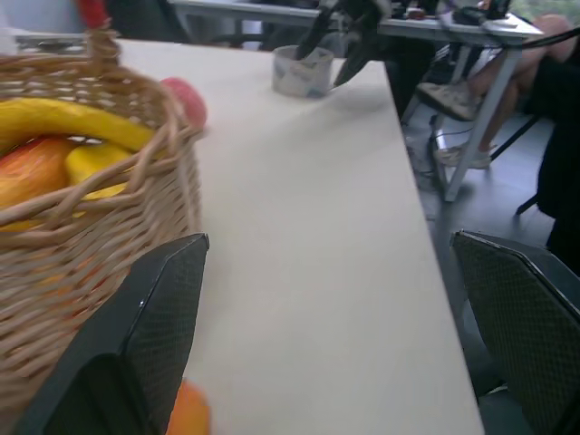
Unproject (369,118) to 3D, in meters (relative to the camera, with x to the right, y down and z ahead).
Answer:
(0.105, -0.134, 0.473)

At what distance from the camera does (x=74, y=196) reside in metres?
0.12

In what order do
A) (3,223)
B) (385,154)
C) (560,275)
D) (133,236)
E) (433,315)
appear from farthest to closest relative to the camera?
(385,154)
(433,315)
(133,236)
(3,223)
(560,275)

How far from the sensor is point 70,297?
146 millimetres

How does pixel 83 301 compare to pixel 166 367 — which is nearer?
pixel 166 367

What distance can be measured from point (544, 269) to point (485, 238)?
20mm

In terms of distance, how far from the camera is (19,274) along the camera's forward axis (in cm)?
12.9

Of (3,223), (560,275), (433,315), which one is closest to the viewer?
(560,275)

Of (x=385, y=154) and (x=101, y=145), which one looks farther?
(x=385, y=154)

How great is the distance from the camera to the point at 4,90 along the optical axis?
0.24m

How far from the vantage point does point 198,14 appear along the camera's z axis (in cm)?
105.7

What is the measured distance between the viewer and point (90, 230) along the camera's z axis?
137 millimetres

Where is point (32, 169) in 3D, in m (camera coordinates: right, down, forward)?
(-0.167, -0.032, 0.229)

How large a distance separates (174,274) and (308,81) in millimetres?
472

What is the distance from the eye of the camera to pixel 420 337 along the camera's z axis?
222mm

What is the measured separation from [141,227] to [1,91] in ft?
0.60

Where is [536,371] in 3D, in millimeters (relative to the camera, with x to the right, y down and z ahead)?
(47, 29, 68)

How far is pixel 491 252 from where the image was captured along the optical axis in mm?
84

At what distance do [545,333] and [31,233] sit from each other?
5.89 inches

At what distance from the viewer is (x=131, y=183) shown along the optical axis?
0.471ft

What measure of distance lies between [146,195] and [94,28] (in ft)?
0.48

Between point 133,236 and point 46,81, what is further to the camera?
point 46,81

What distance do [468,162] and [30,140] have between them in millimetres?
1255
